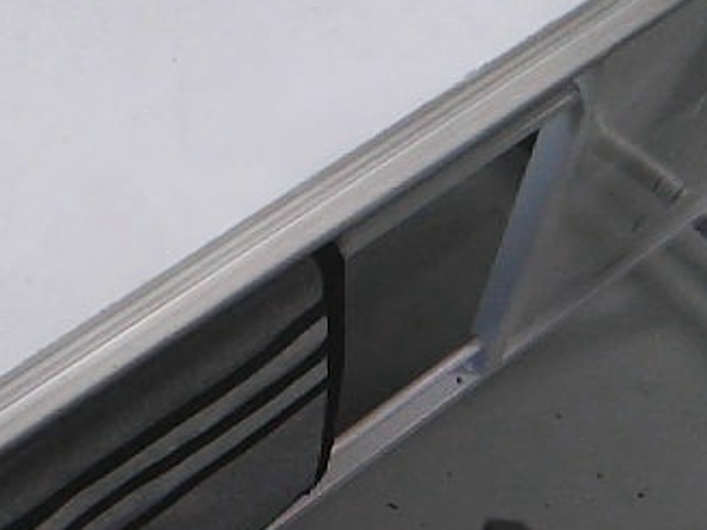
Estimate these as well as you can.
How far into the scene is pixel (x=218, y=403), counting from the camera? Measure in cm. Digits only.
45.5
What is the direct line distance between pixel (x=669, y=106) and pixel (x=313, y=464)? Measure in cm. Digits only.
27.9
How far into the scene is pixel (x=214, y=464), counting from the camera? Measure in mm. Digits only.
505
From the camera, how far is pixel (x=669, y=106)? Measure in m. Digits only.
0.601
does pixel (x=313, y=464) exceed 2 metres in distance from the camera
Nope
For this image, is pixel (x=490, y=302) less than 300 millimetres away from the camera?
Nope
